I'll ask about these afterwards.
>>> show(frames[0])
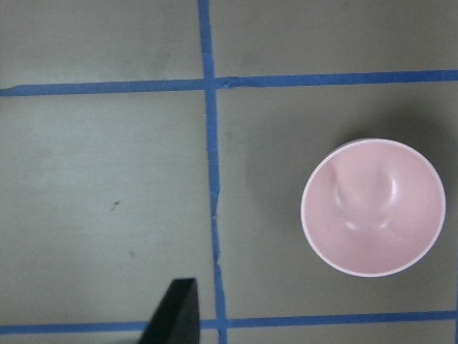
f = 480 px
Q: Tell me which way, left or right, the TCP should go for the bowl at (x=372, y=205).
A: right
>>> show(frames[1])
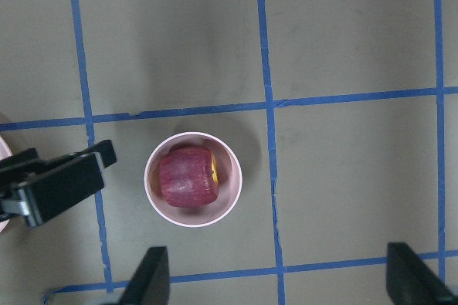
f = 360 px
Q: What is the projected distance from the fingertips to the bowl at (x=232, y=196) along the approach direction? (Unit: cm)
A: about 29.7 centimeters
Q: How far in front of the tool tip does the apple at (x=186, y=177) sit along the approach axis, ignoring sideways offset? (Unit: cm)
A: about 25.9 centimeters
